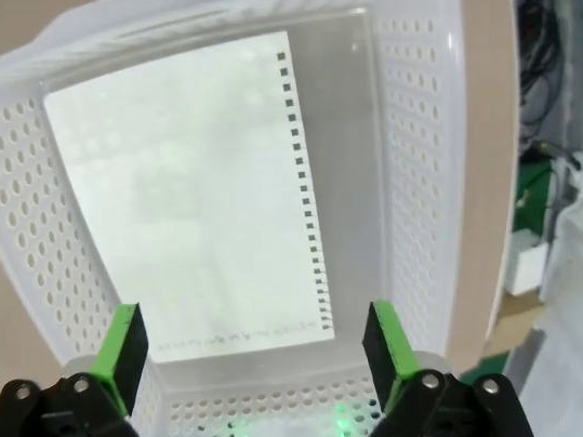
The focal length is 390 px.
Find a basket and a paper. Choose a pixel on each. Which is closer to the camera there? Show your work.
Basket: pixel (4, 159), depth ≈ 16.1 cm
Paper: pixel (188, 202), depth ≈ 22.7 cm
Comparison: 16.1 < 22.7
Closer to the camera: basket
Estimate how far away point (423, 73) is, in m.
0.153
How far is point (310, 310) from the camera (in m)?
0.266
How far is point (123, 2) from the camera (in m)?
0.116
